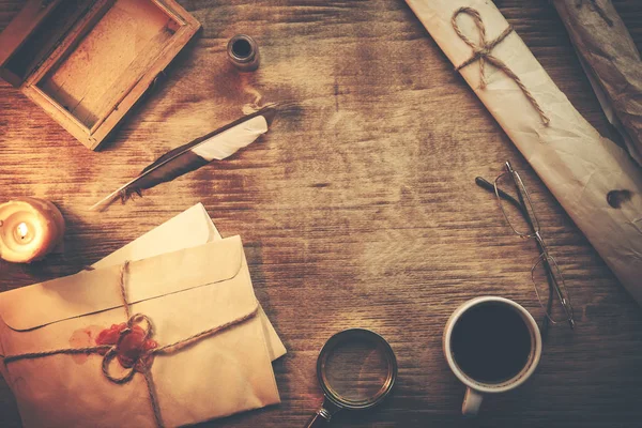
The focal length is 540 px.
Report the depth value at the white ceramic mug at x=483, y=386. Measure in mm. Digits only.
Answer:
415
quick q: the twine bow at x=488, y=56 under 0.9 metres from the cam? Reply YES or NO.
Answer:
YES
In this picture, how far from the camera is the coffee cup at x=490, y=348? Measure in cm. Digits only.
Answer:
42.7
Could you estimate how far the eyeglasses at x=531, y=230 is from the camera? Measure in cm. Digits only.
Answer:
46.7
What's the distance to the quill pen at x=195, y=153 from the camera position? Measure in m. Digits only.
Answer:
0.470
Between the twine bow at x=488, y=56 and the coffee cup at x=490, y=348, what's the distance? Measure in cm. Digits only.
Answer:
24.3
